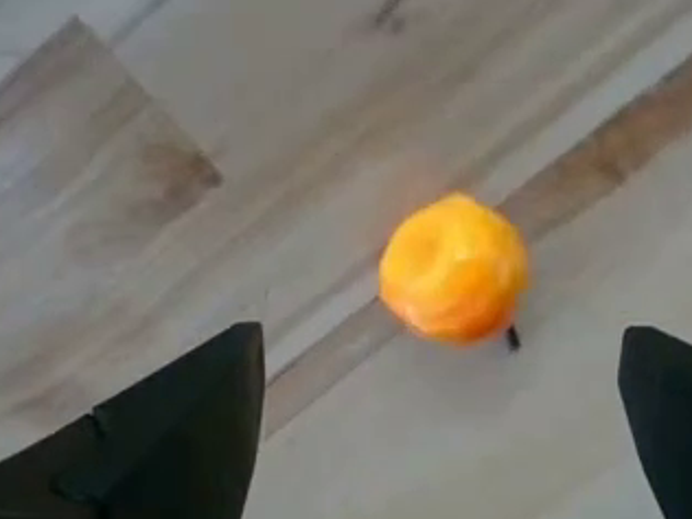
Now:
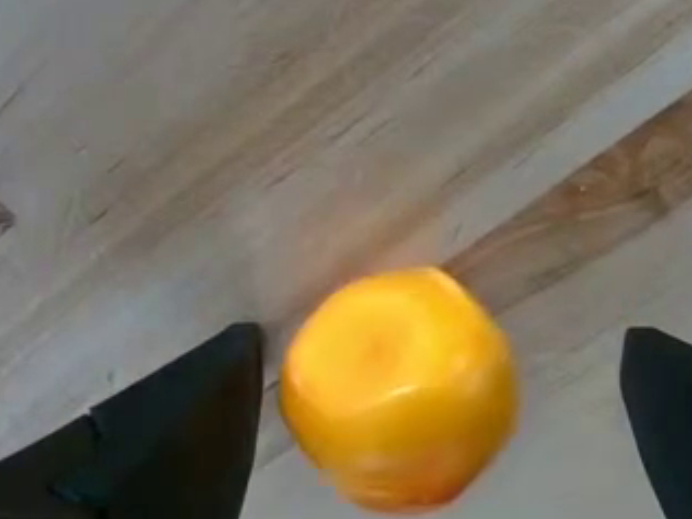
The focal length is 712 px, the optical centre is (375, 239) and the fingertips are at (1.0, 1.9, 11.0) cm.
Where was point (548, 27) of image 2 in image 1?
[546, 63]
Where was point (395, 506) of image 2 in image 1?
[446, 340]
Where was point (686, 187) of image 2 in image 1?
[634, 163]
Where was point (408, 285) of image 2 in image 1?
[451, 207]
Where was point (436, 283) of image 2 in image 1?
[468, 206]
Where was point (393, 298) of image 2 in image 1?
[441, 215]
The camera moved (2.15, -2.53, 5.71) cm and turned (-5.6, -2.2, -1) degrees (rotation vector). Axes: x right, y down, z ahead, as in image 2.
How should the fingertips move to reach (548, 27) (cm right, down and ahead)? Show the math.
Match in image 1: (546, 63)
Lens distortion: small
With the camera's turn undone = (546, 63) rotated by (5.6, 2.2, 1) degrees = (585, -12)
Parallax in y = -12 - 27 = -39 px
Pixels from centre = -12 - 239 = -251 px
Depth = (focal length * move down - pixels from centre * move ahead) / parallax = (712 * (-2.53) - (-251) * 5.71) / (-39) = (-1801.36 - (-1433.21)) / (-39) = -368.15 / (-39) = 9.4 cm
Right of the camera = (x - centre x) * depth / focal length = (548 - 375) * 9.4 / 712 = 2.3 cm
Down from the camera = (y - centre y) * depth / focal length = (27 - 239) * 9.4 / 712 = -2.8 cm
Offset = (right, down, depth) - fingertips = (2.3, -2.8, 9.4) - (1.0, 1.9, 11.0) = (1.3, -4.7, -1.6) cm
Between the fingers? no
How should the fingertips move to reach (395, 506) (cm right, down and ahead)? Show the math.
Match in image 1: (446, 340)
Lens distortion: small
With the camera's turn undone = (446, 340) rotated by (5.6, 2.2, 1) degrees = (472, 272)
Parallax in y = 272 - 506 = -234 px
Pixels from centre = 272 - 239 = 33 px
Depth = (focal length * move down - pixels from centre * move ahead) / parallax = (712 * (-2.53) - 33 * 5.71) / (-234) = (-1801.36 - 188.43) / (-234) = -1989.79 / (-234) = 8.5 cm
Right of the camera = (x - centre x) * depth / focal length = (395 - 375) * 8.5 / 712 = 0.2 cm
Down from the camera = (y - centre y) * depth / focal length = (506 - 239) * 8.5 / 712 = 3.2 cm
Offset = (right, down, depth) - fingertips = (0.2, 3.2, 8.5) - (1.0, 1.9, 11.0) = (-0.8, 1.3, -2.5) cm
Between the fingers? maybe
